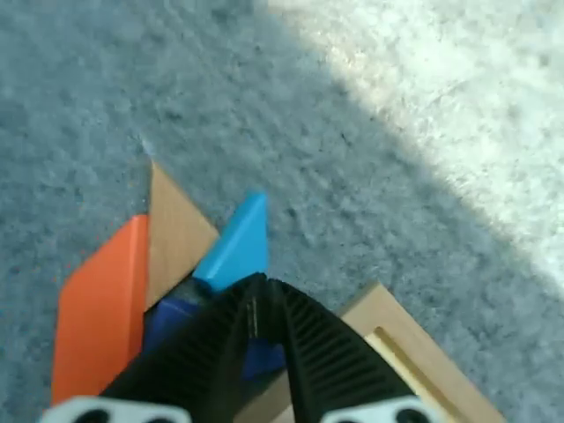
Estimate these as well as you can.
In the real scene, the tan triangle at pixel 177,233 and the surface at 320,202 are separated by 0.047 m, point to point.
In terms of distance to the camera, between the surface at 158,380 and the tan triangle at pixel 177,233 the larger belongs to the tan triangle at pixel 177,233.
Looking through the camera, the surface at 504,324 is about 0.136 m away.
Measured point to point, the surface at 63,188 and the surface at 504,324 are 0.154 m apart.
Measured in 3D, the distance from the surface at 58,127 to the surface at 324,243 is 0.094 m.
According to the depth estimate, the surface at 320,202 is 0.133 m from the camera.
